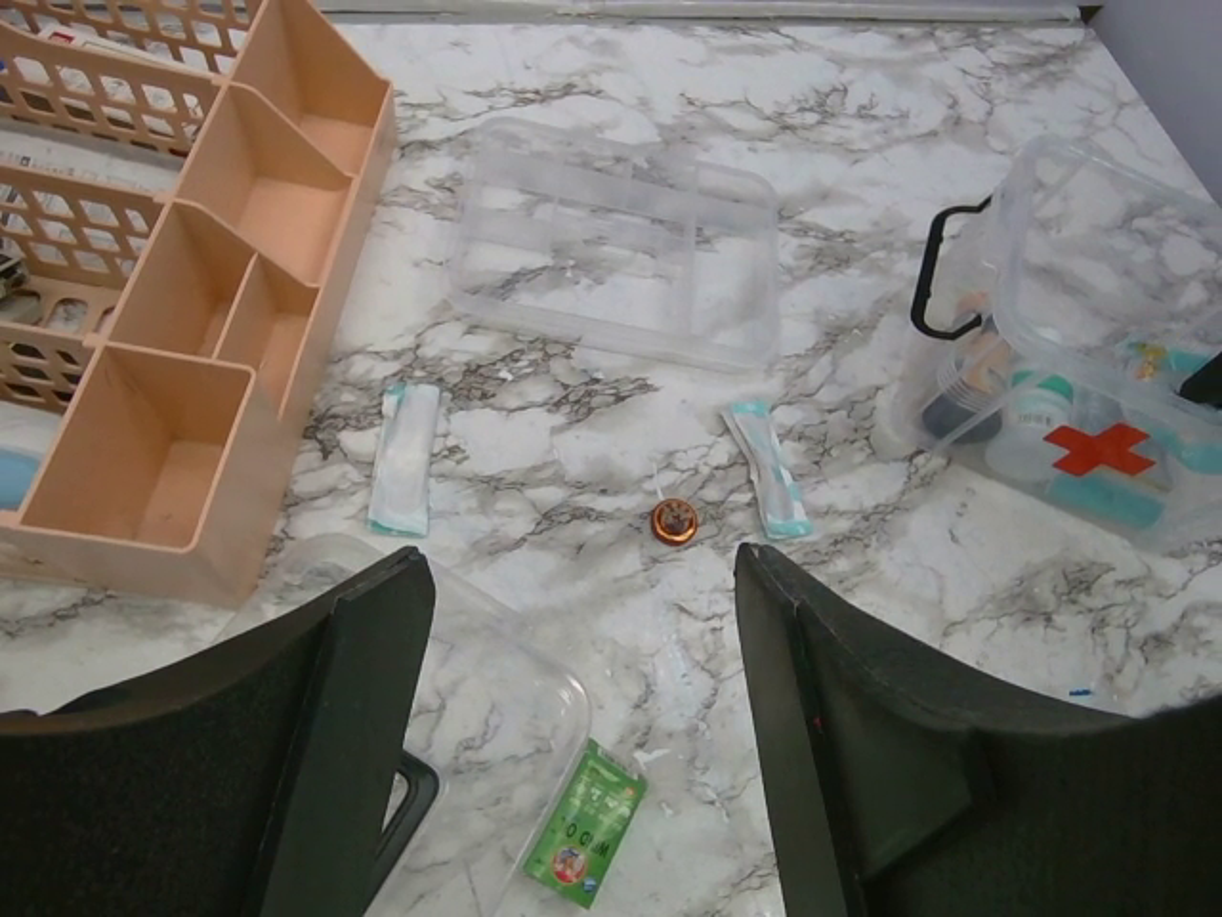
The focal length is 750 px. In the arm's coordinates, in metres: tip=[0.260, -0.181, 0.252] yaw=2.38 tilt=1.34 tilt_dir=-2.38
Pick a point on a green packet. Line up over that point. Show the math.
Green packet: at (569, 858)
Going straight down, the gripper lands at: (506, 725)
Error right in the image ≈ 0.030 m
Error up in the image ≈ -0.057 m
Image right, in the arm's axes = (cos(yaw), sin(yaw)) = (cos(2.38), sin(2.38)) = (-0.724, 0.690)
Image up, in the arm's axes = (-sin(yaw), cos(yaw)) = (-0.690, -0.724)
Move = error right * image right + error up * image up = 0.030 * (-0.724, 0.690) + (-0.057) * (-0.690, -0.724) = (0.018, 0.062) m
Goal = tip + move = (0.260, -0.181) + (0.018, 0.062) = (0.278, -0.119) m
Distance to move = sqrt(0.018^2 + 0.062^2) = 0.065 m
Lined up before the move (within 0.02 m)? 0.065 >= 0.02, so no
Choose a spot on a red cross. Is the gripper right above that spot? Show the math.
Red cross: at (1089, 449)
Going straight down, the gripper lands at: (506, 725)
Error right in the image ≈ 0.317 m
Error up in the image ≈ 0.147 m
Image right, in the arm's axes = (cos(yaw), sin(yaw)) = (cos(2.38), sin(2.38)) = (-0.724, 0.690)
Image up, in the arm's axes = (-sin(yaw), cos(yaw)) = (-0.690, -0.724)
Move = error right * image right + error up * image up = 0.317 * (-0.724, 0.690) + 0.147 * (-0.690, -0.724) = (-0.331, 0.112) m
Goal = tip + move = (0.260, -0.181) + (-0.331, 0.112) = (-0.071, -0.069) m
Distance to move = sqrt((-0.331)^2 + 0.112^2) = 0.349 m
Lined up (within 0.02 m)? 0.349 >= 0.02, so no
